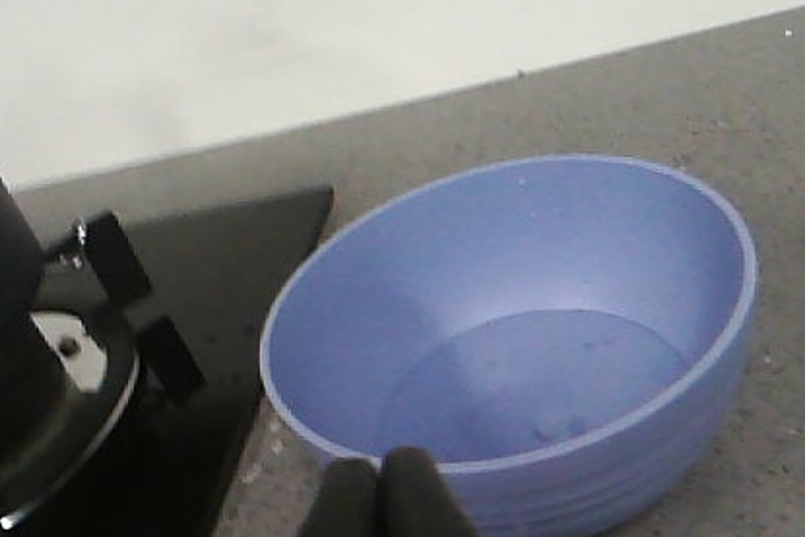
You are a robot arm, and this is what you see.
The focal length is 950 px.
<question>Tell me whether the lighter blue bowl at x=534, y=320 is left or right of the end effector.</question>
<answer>right</answer>
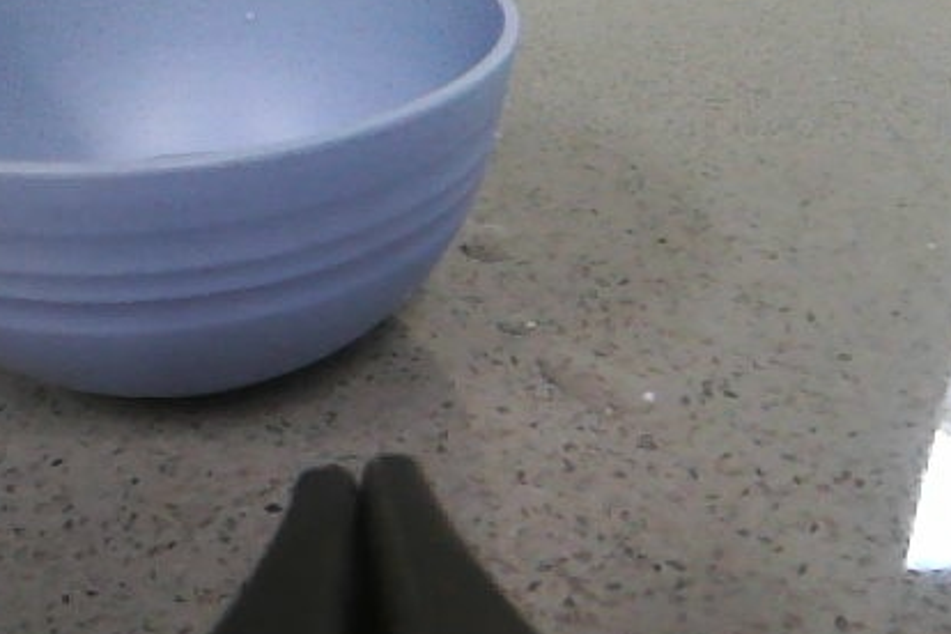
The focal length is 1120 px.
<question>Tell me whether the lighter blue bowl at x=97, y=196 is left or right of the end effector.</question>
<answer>left</answer>
